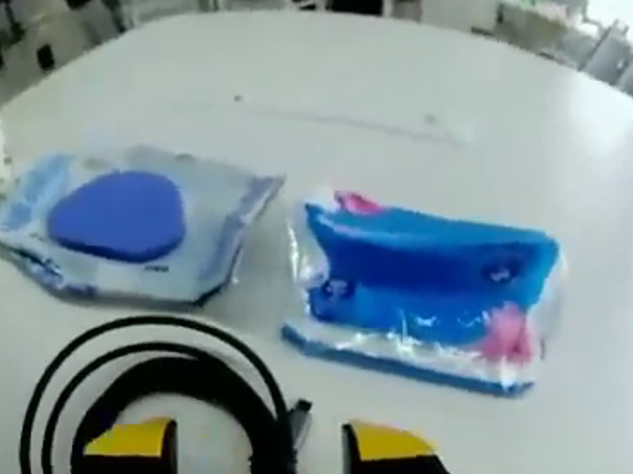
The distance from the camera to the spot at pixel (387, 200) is 0.243 m.
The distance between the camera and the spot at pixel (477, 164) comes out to 0.285 m.
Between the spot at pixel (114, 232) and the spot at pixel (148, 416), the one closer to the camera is the spot at pixel (148, 416).
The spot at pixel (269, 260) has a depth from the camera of 0.202 m.
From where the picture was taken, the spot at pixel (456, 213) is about 0.236 m away.
